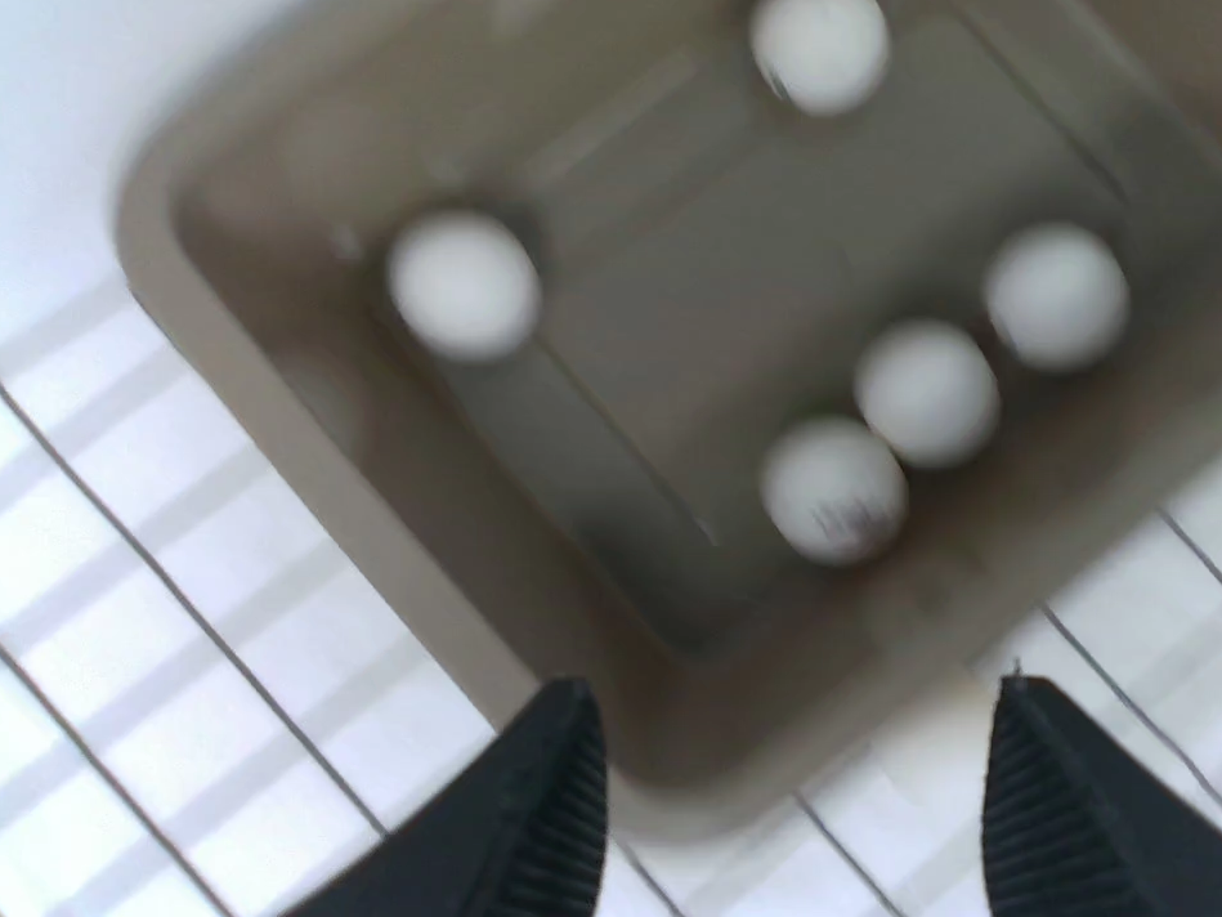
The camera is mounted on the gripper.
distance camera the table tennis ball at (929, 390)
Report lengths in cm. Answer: Depth: 33.0 centimetres.
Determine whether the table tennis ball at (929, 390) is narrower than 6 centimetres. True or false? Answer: True.
